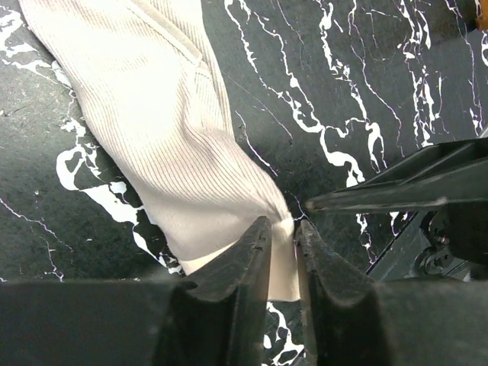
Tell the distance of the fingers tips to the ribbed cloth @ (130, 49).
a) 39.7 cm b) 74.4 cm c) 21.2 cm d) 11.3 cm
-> d
